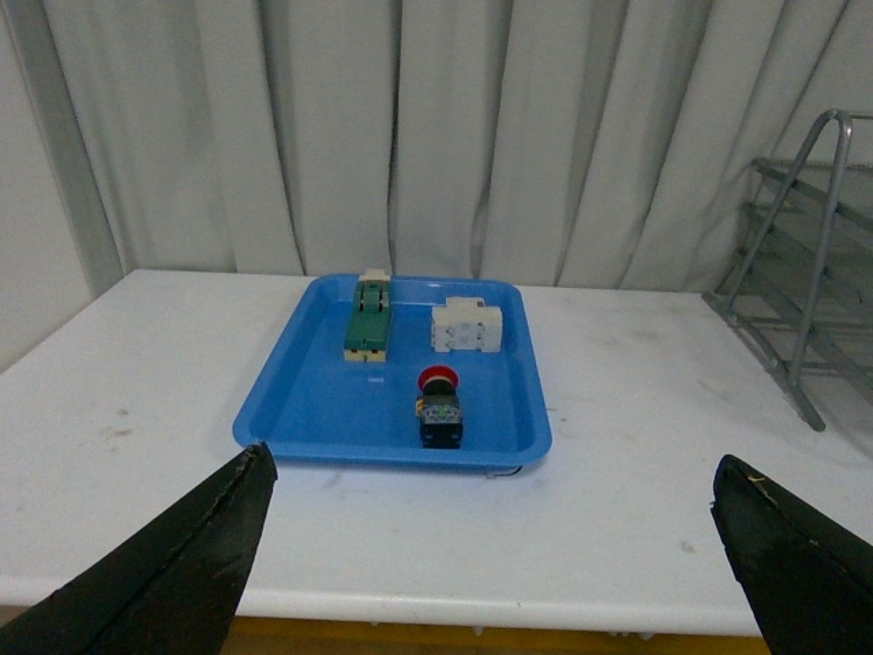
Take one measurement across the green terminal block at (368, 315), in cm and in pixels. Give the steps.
True size ≈ 4.1 cm
Opposite edges: (352, 314), (389, 318)
Apparent size = sqrt((389 - 352)^2 + (318 - 314)^2) = 37 px
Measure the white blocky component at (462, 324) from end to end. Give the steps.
True size ≈ 7.6 cm
Opposite edges: (431, 324), (501, 324)
Apparent size = 501 - 431 = 70 px
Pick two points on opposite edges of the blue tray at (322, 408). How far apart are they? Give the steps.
True size ≈ 26.1 cm
Opposite edges: (265, 364), (538, 378)
Apparent size = sqrt((538 - 265)^2 + (378 - 364)^2) = 273 px
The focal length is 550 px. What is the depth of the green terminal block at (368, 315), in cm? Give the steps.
Distance from the camera = focal length * true size / apparent size = 550 * 4.1 / 37 = 60.9 cm
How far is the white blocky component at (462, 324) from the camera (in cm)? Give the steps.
Distance from the camera = focal length * true size / apparent size = 550 * 7.6 / 70 = 59.7 cm
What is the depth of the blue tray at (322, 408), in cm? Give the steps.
Distance from the camera = focal length * true size / apparent size = 550 * 26.1 / 273 = 52.6 cm
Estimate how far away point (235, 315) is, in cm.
65.8
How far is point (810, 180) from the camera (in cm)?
58.0
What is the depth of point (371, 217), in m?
0.688
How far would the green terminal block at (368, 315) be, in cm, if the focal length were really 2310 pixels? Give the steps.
Distance from the camera = focal length * true size / apparent size = 2310 * 4.1 / 37 = 256.0 cm
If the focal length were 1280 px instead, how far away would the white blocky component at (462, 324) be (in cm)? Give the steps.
Distance from the camera = focal length * true size / apparent size = 1280 * 7.6 / 70 = 139.0 cm
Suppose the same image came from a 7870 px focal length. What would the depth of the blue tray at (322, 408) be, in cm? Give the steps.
Distance from the camera = focal length * true size / apparent size = 7870 * 26.1 / 273 = 752.4 cm
